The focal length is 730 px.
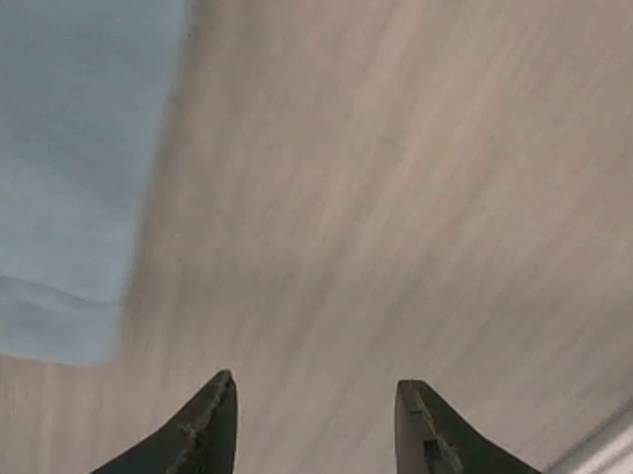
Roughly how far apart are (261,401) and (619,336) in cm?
13.4

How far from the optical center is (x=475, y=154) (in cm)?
17.7

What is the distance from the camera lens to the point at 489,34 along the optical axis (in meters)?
0.151

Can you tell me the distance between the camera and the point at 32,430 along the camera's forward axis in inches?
9.66

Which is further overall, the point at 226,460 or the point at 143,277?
the point at 143,277

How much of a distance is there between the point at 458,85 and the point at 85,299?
0.111 m

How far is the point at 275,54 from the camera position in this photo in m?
0.147

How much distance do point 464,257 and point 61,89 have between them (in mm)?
118

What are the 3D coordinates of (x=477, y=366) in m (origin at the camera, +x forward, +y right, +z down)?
(0.262, 0.059, 0.048)

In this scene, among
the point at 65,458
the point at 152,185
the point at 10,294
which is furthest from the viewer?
the point at 65,458

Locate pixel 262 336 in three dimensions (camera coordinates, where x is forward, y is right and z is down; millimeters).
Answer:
(224, -16, 31)

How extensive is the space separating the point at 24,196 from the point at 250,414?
129mm

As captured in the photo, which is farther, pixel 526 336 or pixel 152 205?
pixel 526 336

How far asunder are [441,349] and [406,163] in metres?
0.094

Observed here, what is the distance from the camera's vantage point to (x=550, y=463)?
35.9 centimetres

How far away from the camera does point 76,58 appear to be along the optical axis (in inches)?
5.52

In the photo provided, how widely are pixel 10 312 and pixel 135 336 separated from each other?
3.5 centimetres

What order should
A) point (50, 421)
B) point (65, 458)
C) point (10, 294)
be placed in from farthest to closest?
1. point (65, 458)
2. point (50, 421)
3. point (10, 294)

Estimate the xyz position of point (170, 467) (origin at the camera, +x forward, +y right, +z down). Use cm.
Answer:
(9.1, -1.9, 3.0)

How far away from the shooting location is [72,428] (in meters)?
0.249

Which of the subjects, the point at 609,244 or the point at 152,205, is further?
the point at 609,244

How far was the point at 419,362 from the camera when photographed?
25.2cm

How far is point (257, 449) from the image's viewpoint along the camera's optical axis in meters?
0.285
